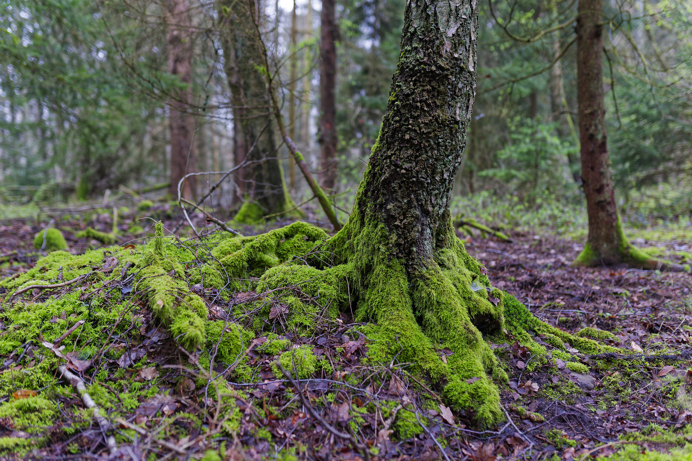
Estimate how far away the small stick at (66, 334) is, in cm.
244.7
